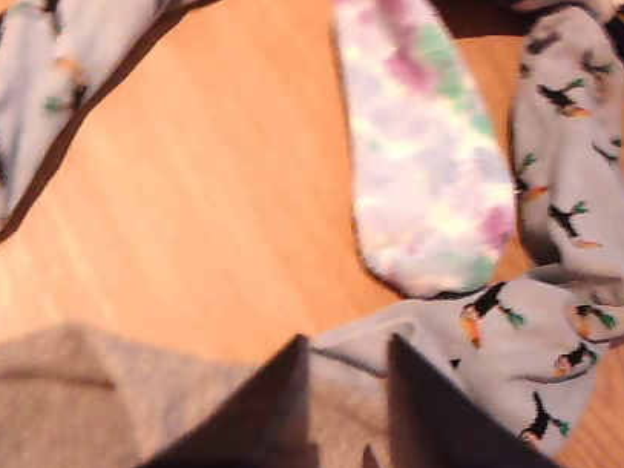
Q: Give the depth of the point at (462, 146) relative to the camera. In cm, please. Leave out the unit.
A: 28.8
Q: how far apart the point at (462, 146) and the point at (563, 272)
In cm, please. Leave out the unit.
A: 6.8
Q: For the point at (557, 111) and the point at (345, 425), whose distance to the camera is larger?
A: point at (557, 111)
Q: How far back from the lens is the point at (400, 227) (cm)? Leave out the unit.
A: 27.9
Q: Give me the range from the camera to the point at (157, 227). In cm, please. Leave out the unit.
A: 27.2
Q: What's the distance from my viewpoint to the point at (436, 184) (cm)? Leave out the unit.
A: 28.2
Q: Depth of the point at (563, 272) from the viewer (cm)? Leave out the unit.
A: 29.1
